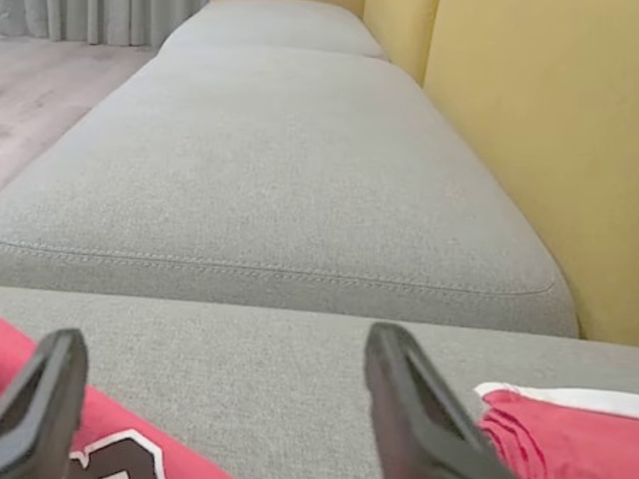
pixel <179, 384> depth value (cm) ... 33.9
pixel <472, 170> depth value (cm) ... 86.1
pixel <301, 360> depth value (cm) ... 38.7
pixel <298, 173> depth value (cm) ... 72.1
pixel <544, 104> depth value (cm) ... 85.9
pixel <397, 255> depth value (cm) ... 62.8
